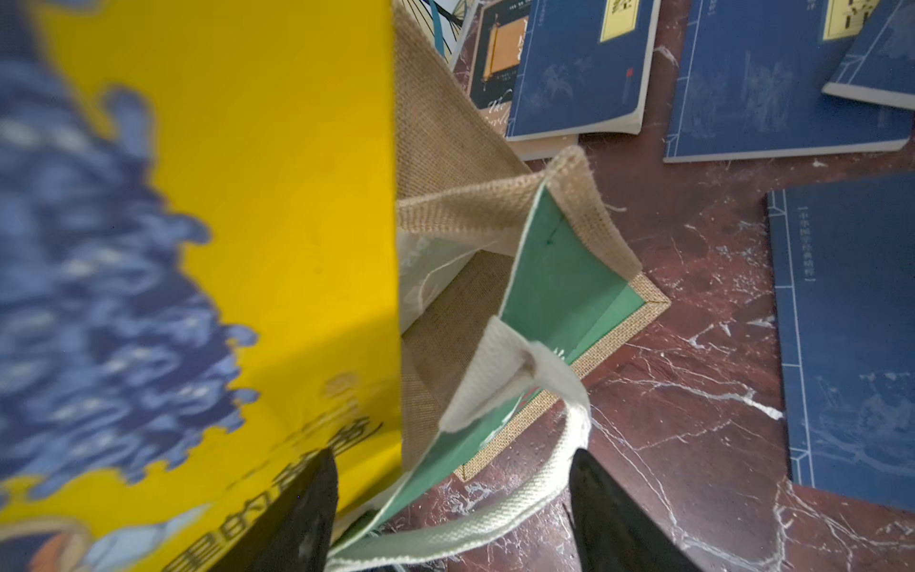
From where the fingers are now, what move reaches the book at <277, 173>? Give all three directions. left by 2.9 centimetres, up by 7.9 centimetres and back by 0.7 centimetres
